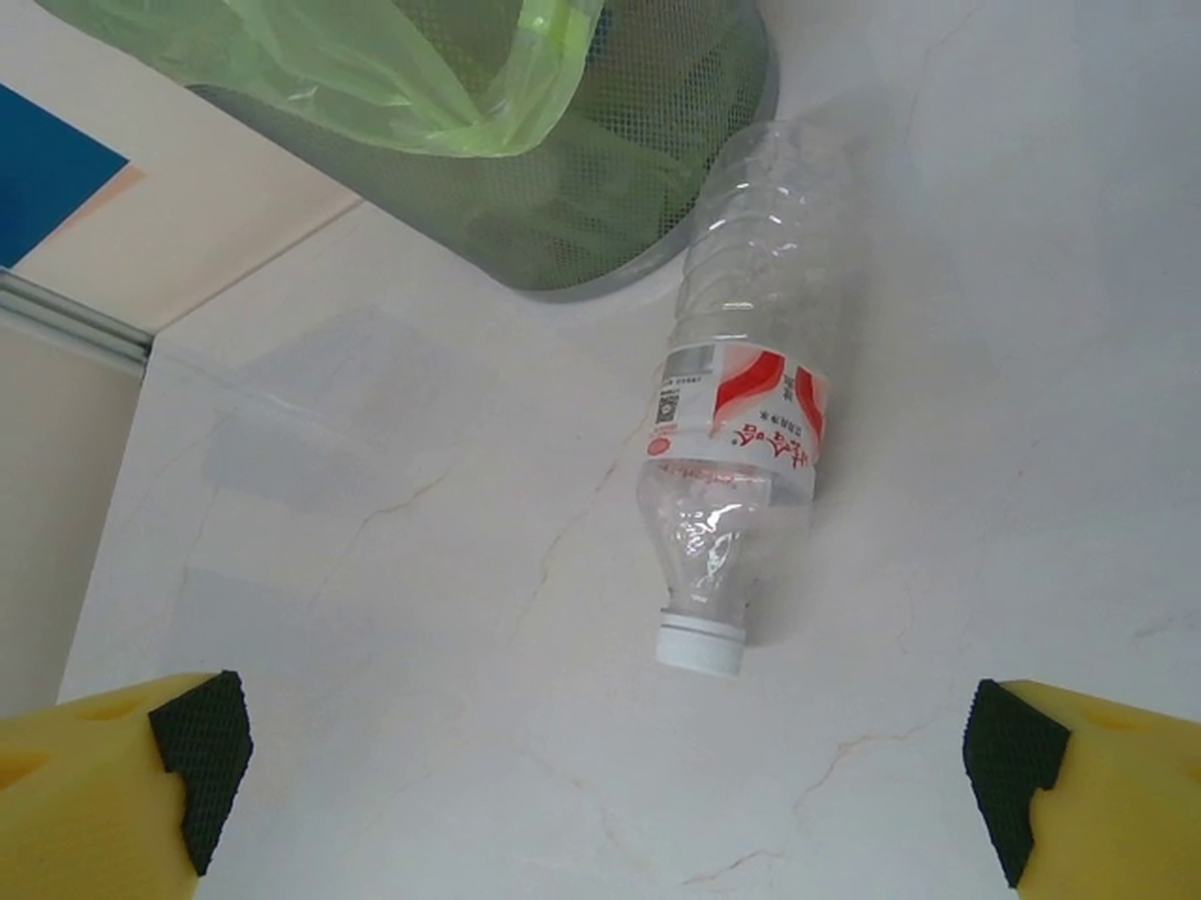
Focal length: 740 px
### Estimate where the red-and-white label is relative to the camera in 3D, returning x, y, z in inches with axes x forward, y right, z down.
[10.5, 2.0, -0.7]

